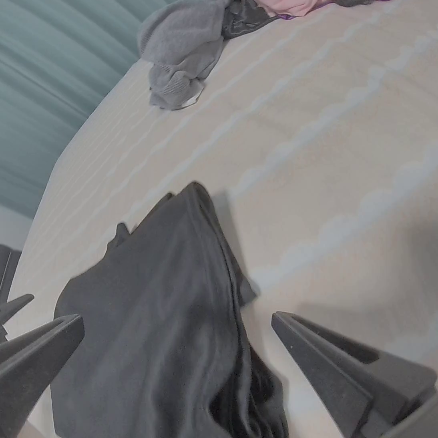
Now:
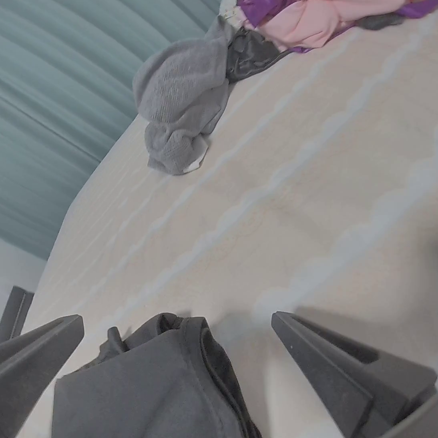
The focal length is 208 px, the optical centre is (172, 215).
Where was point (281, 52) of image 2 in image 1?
[270, 17]
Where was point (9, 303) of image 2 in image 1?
out of view
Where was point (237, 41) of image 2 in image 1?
[233, 4]
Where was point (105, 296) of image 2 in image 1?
[109, 213]
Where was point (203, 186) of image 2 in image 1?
[199, 114]
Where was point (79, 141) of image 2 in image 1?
[67, 97]
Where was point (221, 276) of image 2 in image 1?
[214, 167]
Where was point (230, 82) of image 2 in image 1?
[224, 38]
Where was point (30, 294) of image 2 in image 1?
[17, 252]
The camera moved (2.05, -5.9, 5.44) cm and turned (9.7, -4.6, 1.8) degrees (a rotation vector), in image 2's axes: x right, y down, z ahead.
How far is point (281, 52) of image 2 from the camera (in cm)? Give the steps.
Same point in image 1: (270, 17)
Lens distortion: too large to triangulate
Depth by eye ≈ 22.4 cm
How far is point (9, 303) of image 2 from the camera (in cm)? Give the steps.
Same point in image 1: out of view, so can't triangulate
Depth by eye ≈ 177.8 cm
